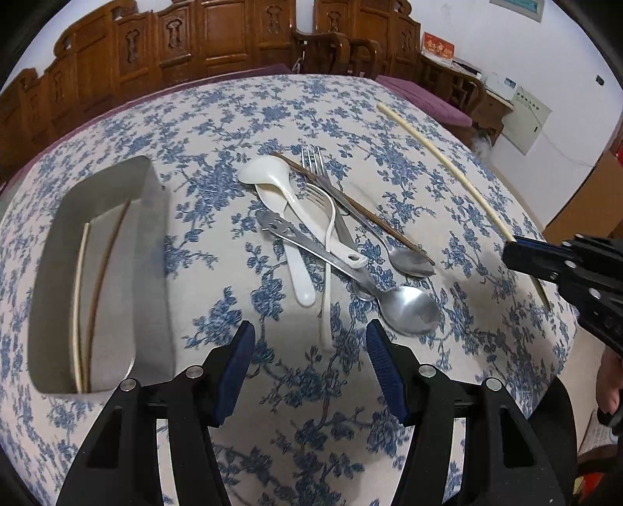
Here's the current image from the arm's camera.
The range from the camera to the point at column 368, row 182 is 25.5 cm.
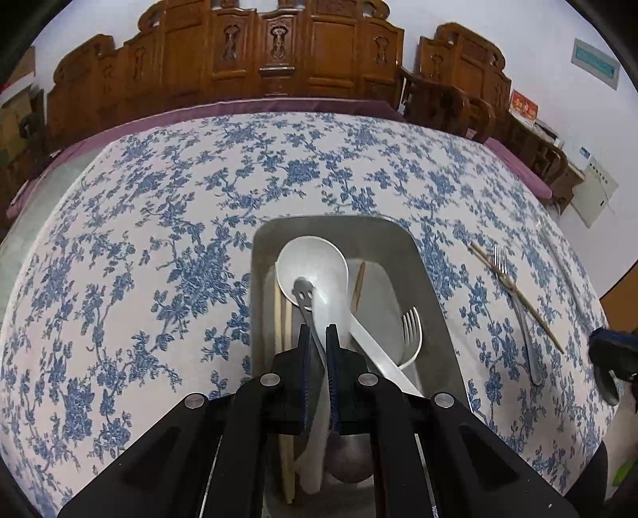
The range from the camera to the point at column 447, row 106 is 61.5 cm.
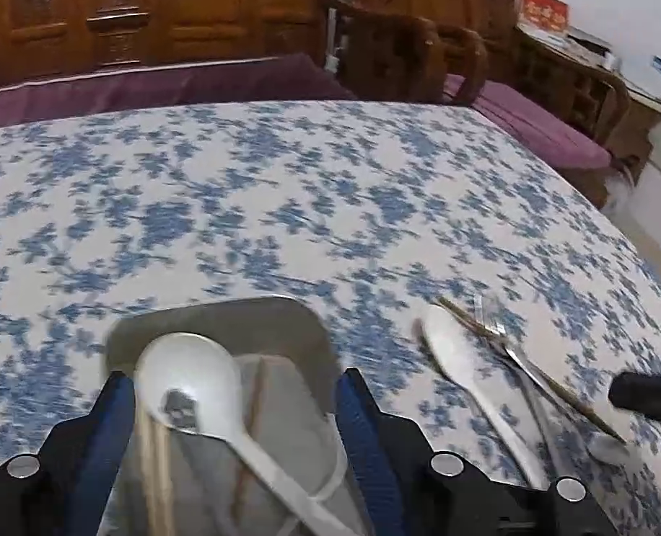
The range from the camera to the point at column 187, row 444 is 22.9 cm.
